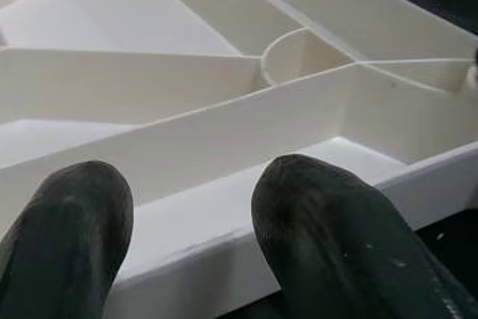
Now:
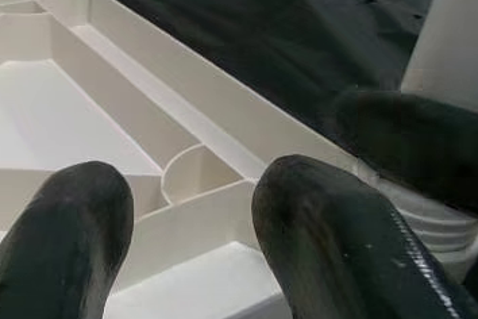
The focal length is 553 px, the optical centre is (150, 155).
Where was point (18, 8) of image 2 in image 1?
out of view
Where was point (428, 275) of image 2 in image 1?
on the gripper
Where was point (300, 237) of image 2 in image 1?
on the gripper
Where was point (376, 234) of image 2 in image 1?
on the gripper
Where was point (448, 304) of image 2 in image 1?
on the gripper
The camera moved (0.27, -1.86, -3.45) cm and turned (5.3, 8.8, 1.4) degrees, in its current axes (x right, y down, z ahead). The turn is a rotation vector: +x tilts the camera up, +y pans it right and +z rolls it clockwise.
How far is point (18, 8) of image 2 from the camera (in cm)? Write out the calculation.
Same point in image 1: out of view, so can't triangulate
Depth by eye ≈ 36.0 cm
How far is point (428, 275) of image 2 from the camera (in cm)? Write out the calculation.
Same point in image 1: it moves with the camera, so can't triangulate
Depth by eye ≈ 6.2 cm
